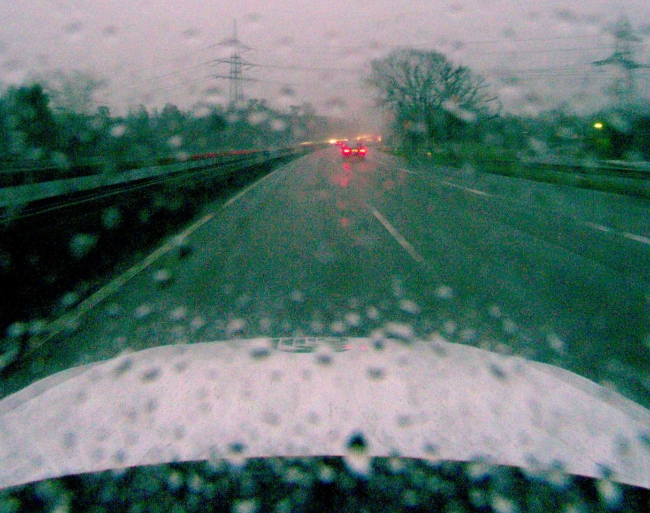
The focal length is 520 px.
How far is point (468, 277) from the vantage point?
623cm

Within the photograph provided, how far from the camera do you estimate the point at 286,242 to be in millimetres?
8199

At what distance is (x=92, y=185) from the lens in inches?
331

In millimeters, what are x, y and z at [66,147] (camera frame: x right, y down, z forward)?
(-22963, -9308, 43565)

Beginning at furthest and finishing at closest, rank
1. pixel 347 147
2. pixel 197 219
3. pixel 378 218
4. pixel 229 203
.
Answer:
pixel 347 147, pixel 229 203, pixel 378 218, pixel 197 219

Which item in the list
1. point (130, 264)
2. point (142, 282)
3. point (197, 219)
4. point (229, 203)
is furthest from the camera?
point (229, 203)

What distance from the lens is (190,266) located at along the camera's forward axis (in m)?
6.65

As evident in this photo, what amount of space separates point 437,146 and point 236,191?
111 ft

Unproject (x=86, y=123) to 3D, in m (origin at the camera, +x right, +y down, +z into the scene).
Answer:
(-23.89, -12.78, 48.74)

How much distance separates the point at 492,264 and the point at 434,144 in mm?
42063

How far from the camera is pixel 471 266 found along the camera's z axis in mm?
6692

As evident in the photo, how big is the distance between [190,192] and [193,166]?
1298 mm

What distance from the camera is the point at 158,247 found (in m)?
7.75

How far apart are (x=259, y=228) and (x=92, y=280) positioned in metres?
3.79

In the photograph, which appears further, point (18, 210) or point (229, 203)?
point (229, 203)

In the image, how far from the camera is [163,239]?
840 cm

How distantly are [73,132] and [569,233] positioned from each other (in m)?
44.4

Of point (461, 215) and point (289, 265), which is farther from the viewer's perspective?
point (461, 215)

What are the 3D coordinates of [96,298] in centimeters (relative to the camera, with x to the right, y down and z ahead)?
(-233, 41, 532)

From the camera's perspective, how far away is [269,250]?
304 inches

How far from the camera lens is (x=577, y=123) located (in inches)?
3006

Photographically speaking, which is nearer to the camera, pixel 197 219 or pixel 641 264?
pixel 641 264

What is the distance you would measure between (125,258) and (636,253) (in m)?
6.90
